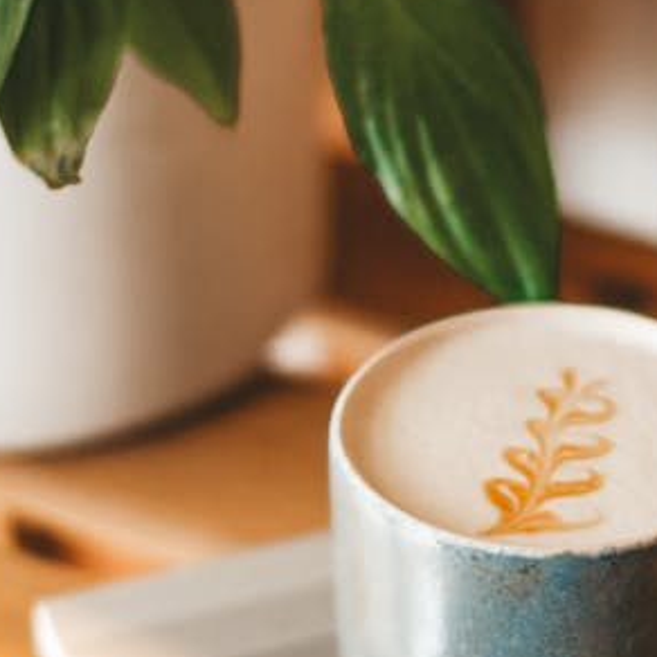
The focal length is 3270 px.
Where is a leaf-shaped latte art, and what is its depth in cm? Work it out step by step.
Position in the image: (554, 462)
Edge pixels: (516, 532), (597, 381)
Span in the image = √((597 − 516)² + (532 − 381)²) = 171 px
True span ≈ 3.3 cm
Distance = focal length × true span / span in the image = 3270 × 3.3 / 171 = 63.1 cm
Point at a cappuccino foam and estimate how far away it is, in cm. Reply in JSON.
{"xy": [554, 426], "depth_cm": 64.2}
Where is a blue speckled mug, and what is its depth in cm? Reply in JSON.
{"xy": [554, 565], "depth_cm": 60.1}
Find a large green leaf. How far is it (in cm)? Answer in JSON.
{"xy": [444, 109], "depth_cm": 67.8}
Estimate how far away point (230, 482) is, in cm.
80.0
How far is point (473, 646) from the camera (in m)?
0.613
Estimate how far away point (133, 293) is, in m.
0.765
